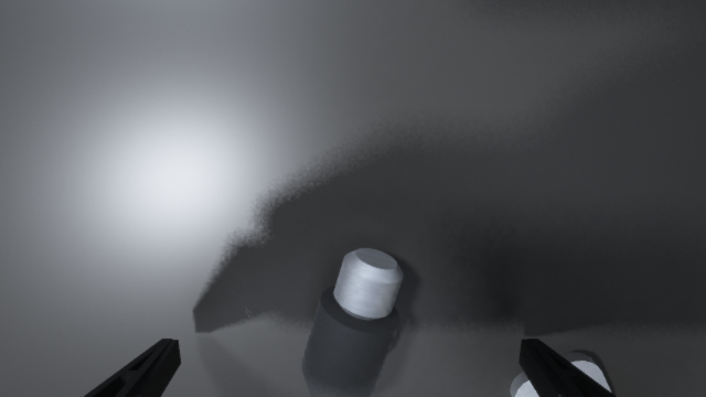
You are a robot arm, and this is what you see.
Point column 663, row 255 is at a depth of 4.4 inches.
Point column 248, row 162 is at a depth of 4.1 inches.
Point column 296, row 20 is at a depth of 3.7 inches.
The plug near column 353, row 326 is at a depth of 3.7 inches.
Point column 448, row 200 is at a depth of 4.2 inches.
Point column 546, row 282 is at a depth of 4.5 inches.
